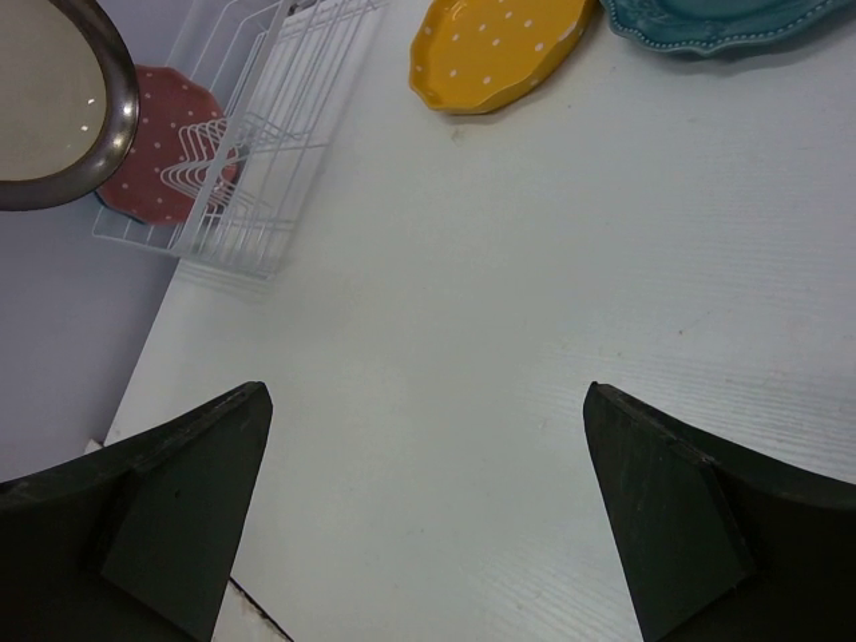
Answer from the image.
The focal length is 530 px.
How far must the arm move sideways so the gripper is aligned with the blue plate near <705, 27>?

Right: 18 cm.

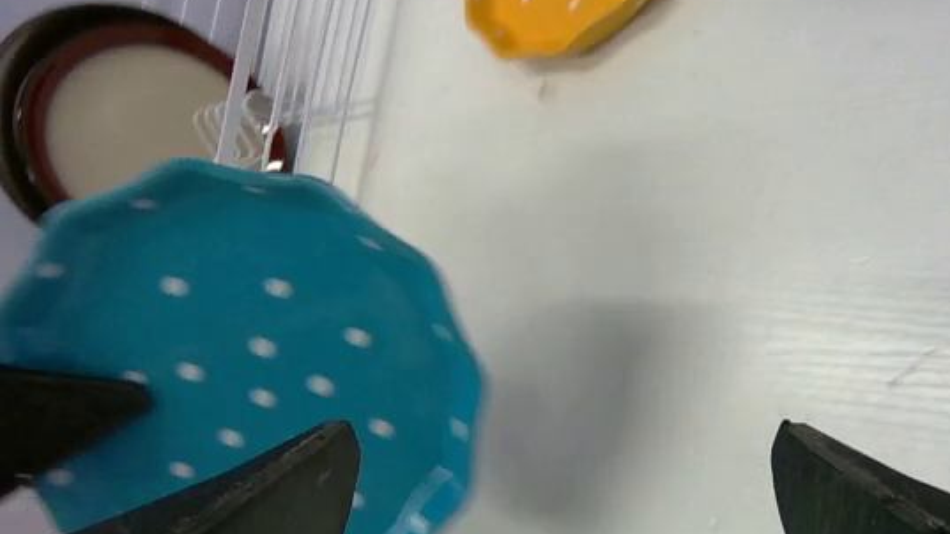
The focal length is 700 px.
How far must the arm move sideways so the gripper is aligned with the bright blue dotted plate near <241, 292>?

Left: 13 cm.

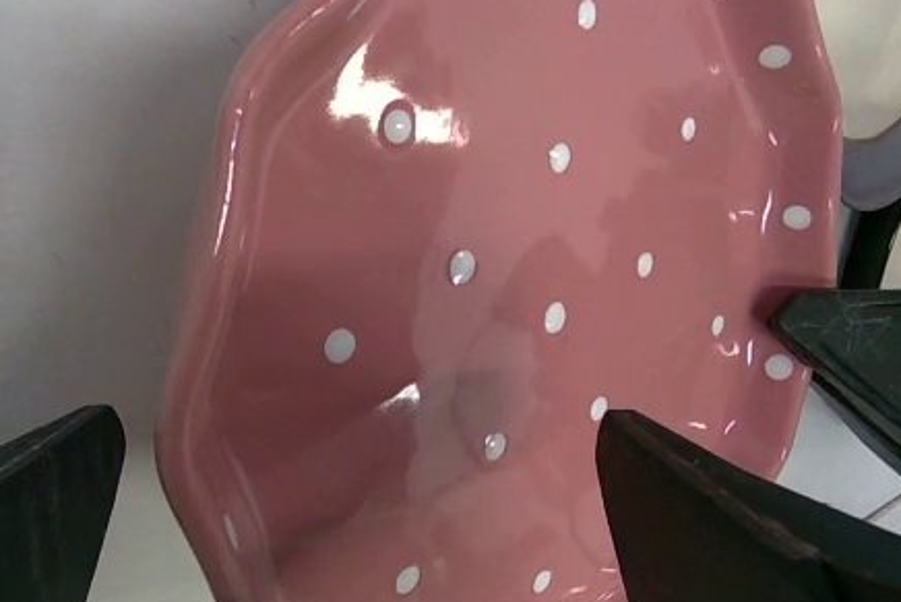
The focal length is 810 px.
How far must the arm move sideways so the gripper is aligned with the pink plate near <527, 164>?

Right: 3 cm.

